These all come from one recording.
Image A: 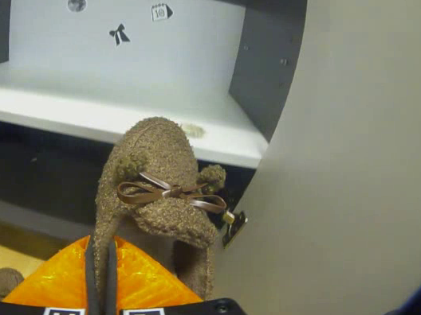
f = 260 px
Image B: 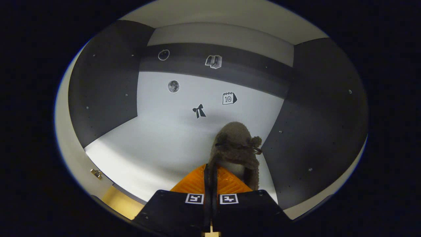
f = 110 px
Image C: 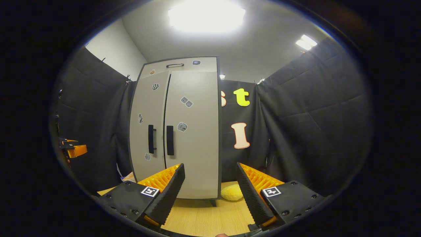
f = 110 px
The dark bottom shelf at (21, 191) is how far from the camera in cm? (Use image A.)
32.4 cm
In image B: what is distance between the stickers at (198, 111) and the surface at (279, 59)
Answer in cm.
31.0 cm
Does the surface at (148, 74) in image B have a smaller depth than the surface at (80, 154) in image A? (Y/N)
Y
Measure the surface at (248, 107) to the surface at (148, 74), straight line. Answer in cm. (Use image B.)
34.8 cm
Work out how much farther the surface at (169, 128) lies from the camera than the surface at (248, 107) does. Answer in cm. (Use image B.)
5.9 cm
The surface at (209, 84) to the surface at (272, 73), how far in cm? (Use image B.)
18.7 cm
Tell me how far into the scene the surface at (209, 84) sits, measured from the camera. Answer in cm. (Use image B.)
27.2 cm
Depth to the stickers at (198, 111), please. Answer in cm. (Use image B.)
30.7 cm
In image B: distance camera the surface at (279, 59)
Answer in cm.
20.6 cm
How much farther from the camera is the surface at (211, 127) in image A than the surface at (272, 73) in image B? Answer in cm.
9.8 cm
